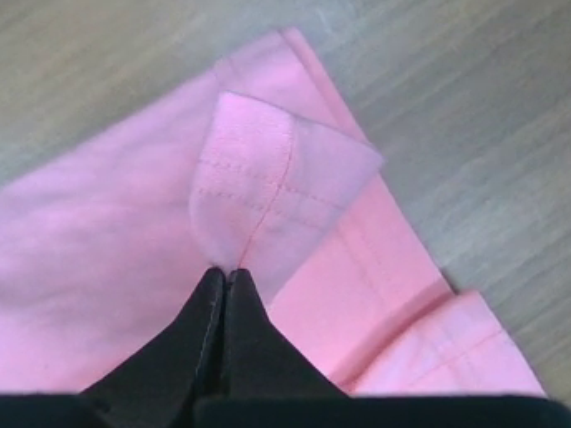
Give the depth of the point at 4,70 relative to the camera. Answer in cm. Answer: around 22.5cm
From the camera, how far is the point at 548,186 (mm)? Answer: around 247mm
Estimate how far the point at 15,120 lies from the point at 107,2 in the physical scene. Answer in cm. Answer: around 5.3cm
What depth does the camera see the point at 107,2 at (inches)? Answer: around 8.9in
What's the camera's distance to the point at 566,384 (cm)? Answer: around 25.7cm
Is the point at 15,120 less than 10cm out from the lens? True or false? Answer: false
